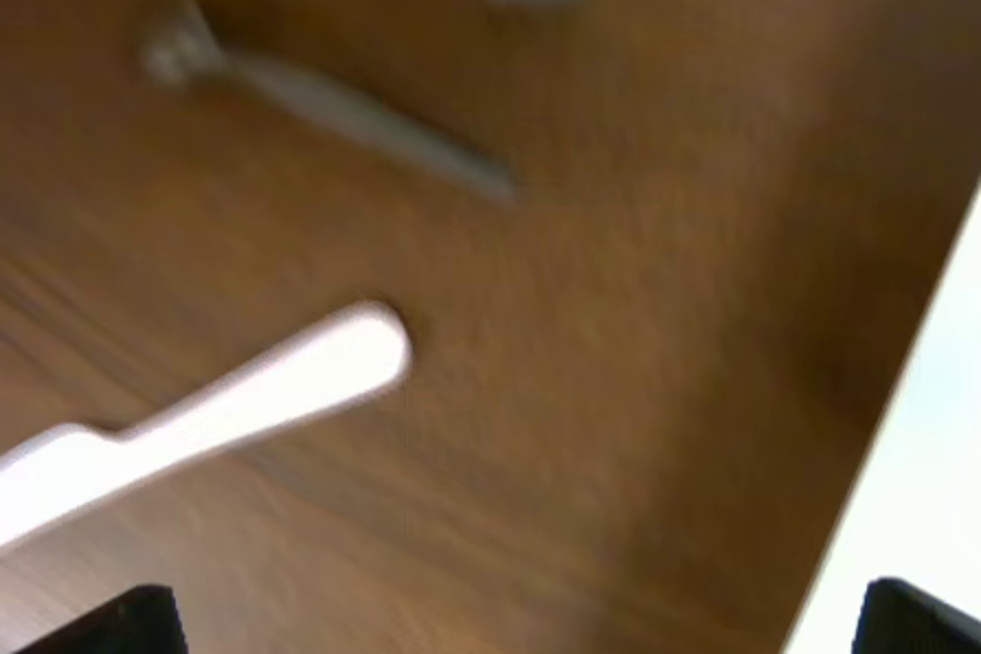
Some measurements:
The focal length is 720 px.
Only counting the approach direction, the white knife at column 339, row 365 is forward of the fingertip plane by 12.2 centimeters.
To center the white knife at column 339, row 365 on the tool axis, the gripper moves 5.5 centimeters left and 2.1 centimeters down.
